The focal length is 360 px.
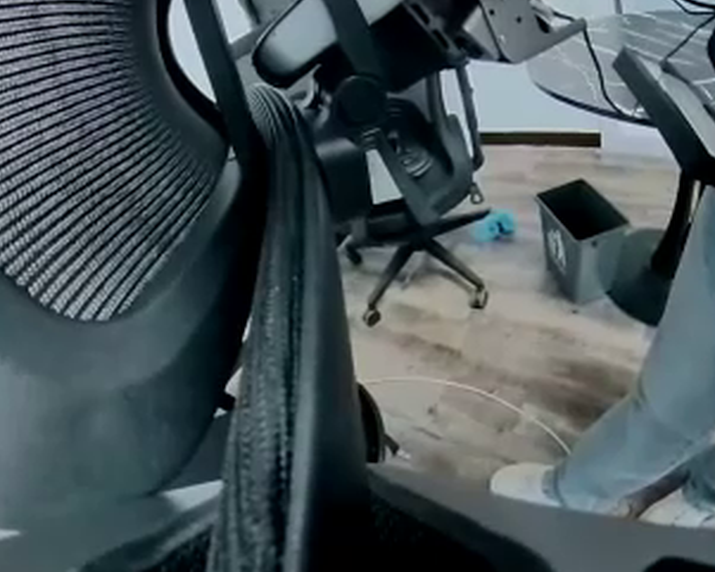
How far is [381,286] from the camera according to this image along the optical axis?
1284 millimetres

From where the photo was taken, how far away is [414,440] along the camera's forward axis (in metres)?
0.971

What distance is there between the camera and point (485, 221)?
138.0cm

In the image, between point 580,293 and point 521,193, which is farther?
point 521,193

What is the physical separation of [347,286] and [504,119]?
1158 millimetres

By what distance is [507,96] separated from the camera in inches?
63.23

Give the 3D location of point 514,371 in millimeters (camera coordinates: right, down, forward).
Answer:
(460, 244, 1012)

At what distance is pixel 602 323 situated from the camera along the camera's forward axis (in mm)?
1009

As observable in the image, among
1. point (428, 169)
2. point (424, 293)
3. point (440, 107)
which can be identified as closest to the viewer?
point (440, 107)

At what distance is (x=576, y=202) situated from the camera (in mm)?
1084

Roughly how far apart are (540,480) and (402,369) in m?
0.514

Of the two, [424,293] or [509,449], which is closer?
[509,449]

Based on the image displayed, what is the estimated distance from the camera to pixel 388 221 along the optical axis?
99.9cm

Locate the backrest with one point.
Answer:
(271,383)

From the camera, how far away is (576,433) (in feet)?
2.756

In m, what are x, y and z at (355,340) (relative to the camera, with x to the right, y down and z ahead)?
(-0.006, 0.196, 1.282)

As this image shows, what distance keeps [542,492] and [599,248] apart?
2.118 ft

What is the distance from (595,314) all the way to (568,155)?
91.8cm
